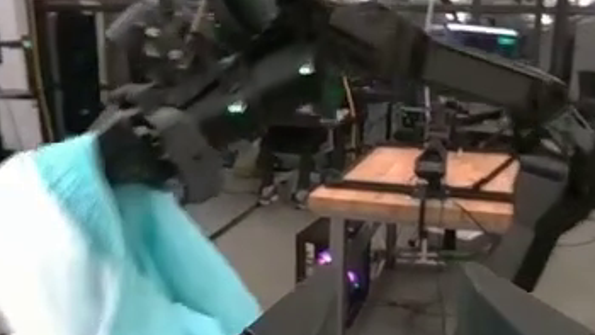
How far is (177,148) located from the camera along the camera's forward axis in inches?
14.24

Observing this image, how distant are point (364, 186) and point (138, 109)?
162.1 centimetres

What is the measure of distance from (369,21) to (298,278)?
215.1cm

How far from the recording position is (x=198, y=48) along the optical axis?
38.5 cm

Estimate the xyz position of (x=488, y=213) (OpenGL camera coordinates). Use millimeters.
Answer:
(587, -141, -1631)

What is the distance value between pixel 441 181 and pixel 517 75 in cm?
134.5

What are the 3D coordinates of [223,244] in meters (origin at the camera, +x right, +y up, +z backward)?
(-0.453, -0.483, -3.494)

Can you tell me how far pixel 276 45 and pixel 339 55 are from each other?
0.150ft

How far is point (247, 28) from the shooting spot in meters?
0.388

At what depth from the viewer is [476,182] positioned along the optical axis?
180.4 cm

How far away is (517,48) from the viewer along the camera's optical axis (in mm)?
3275

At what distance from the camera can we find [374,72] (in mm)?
414

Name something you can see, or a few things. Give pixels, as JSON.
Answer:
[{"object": "turquoise cloth", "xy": [113, 284]}]

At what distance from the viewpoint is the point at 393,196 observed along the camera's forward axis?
181.2 cm

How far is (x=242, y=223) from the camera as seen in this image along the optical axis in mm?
3872
